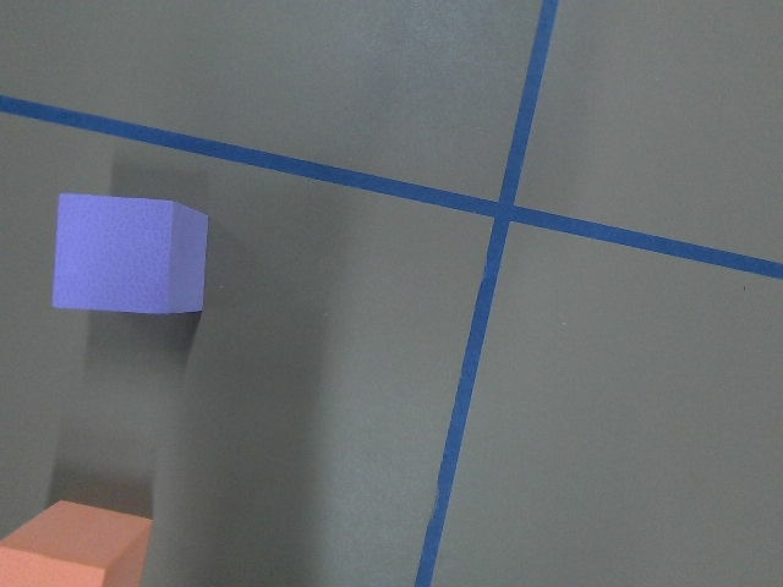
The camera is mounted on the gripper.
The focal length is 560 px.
Q: If arms enter from the left and right edges of the photo and the nearer arm always does the grasp, should the left arm take the cube at [75, 544]?
A: Yes
Q: After a vertical flip (top swapped with bottom), which half of the image would the cube at [75, 544] be in, right or left?
A: Left
Q: With pixel columns counted from the left edge, is the purple block at [131, 253]'s column minus the centre column negative or positive?
A: Negative
Q: Suppose the image is mirrored top-to-bottom; is the purple block at [131, 253] then positioned lower in it than the cube at [75, 544]?
A: Yes
Q: Is a leftward sweep from the image centre the one that risks meeting the purple block at [131, 253]?
A: Yes
